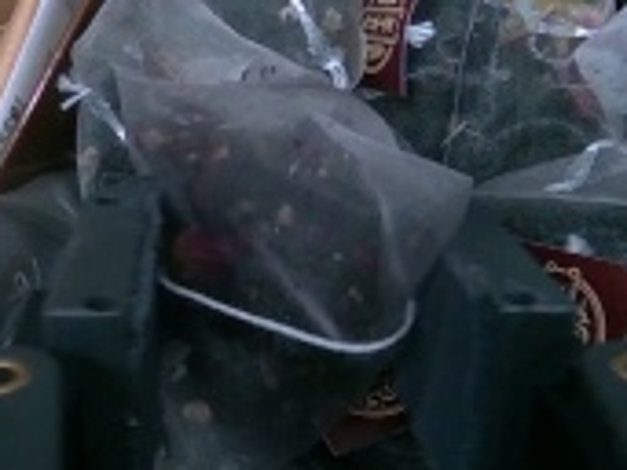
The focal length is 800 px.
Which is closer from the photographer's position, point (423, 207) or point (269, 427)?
point (423, 207)

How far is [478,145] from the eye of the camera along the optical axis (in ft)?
0.365

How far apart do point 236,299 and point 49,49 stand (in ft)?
0.186

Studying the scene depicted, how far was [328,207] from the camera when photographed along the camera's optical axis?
7.8cm

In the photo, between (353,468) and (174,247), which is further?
(353,468)

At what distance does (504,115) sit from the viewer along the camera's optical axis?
0.365 ft

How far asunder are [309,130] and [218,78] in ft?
0.042

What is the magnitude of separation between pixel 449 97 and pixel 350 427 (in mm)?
46

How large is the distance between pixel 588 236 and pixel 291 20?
0.158 feet

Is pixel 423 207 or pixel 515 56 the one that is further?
pixel 515 56

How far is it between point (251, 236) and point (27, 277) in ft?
0.122

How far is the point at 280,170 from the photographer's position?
85 mm

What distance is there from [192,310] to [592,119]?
62mm

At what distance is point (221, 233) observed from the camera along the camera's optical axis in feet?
0.263

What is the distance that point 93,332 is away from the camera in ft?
0.210

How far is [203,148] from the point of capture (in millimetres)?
79

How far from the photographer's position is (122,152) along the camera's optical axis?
0.101 metres

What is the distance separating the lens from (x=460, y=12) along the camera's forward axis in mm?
115

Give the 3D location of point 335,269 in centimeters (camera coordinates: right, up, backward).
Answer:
(0.2, -0.3, -8.0)

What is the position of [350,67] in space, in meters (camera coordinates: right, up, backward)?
(0.005, 0.023, -0.110)

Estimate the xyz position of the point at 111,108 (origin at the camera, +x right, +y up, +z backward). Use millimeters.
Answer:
(-28, 17, -106)
